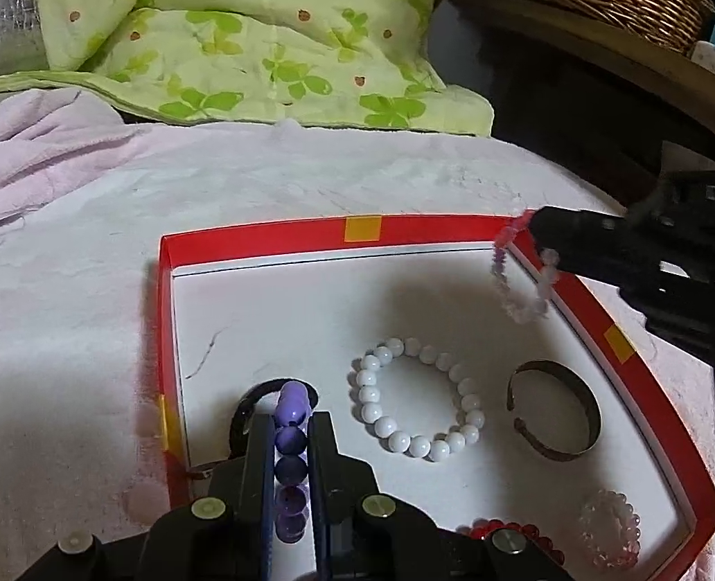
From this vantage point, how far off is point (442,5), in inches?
I'd estimate 31.1 in.
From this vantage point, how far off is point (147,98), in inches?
I'd estimate 18.1 in.
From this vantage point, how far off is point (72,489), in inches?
I'd estimate 5.3 in.
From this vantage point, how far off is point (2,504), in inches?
I'd estimate 4.6 in.
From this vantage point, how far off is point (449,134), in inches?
I'd estimate 22.5 in.
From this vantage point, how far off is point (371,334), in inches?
I'd estimate 9.0 in.
